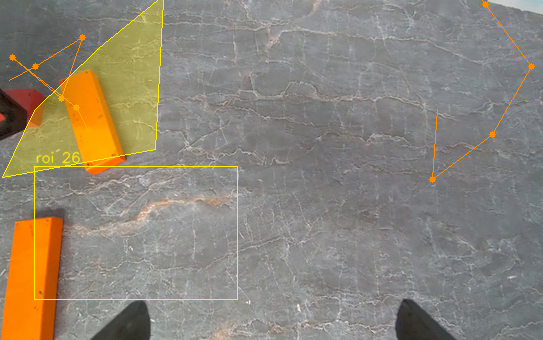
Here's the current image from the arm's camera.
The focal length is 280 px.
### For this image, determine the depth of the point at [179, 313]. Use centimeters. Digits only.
23

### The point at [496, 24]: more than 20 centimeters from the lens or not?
yes

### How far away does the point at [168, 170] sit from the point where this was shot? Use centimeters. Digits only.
26

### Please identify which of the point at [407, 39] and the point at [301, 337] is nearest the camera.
point at [301, 337]

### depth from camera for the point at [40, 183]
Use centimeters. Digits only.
25

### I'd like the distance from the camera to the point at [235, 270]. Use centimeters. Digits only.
24

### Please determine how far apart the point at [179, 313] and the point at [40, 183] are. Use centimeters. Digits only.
17

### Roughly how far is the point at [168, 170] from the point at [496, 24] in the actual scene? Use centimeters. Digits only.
38

